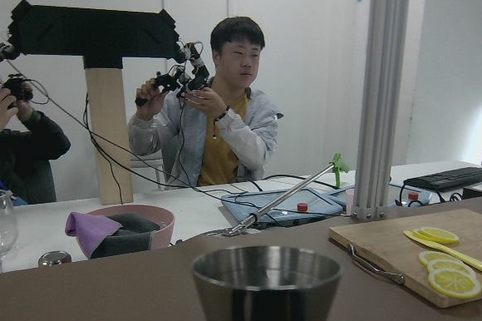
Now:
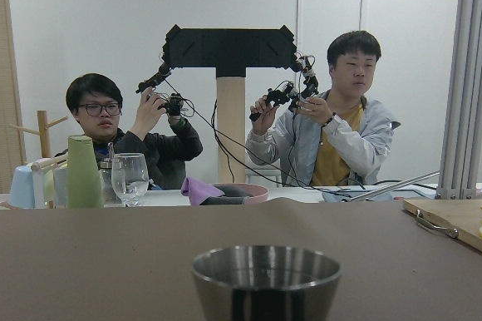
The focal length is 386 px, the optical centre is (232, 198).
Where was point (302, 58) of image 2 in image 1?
[186, 46]
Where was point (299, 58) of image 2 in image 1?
[183, 46]
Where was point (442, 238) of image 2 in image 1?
[387, 284]
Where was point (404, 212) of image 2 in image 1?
[332, 242]
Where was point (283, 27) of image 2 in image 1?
[162, 11]
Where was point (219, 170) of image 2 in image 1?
[100, 178]
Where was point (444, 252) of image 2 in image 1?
[402, 311]
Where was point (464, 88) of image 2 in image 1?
[379, 105]
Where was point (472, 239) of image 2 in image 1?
[423, 290]
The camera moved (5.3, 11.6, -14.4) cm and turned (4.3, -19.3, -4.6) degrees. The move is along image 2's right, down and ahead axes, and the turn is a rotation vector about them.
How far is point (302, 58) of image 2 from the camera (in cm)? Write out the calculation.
Same point in image 1: (186, 46)
Lens distortion: small
Without the rotation = (186, 46) rotated by (-4.3, 19.3, 4.6) degrees = (328, 78)
Parallax in x = 328 - 302 = 26 px
Pixels from centre = 328 - 232 = 96 px
Depth = (focal length × move right - pixels from centre × move ahead) / parallax = (386 × 5.3 - 96 × (-14.4)) / 26 = (2045.8 - (-1382.4)) / 26 = 3428.2 / 26 = 131.9 cm
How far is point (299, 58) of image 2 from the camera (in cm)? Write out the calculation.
Same point in image 1: (183, 46)
Lens distortion: small
Without the rotation = (183, 46) rotated by (-4.3, 19.3, 4.6) degrees = (325, 78)
Parallax in x = 325 - 299 = 26 px
Pixels from centre = 325 - 232 = 93 px
Depth = (focal length × move right - pixels from centre × move ahead) / parallax = (386 × 5.3 - 93 × (-14.4)) / 26 = (2045.8 - (-1339.2)) / 26 = 3385 / 26 = 130.2 cm
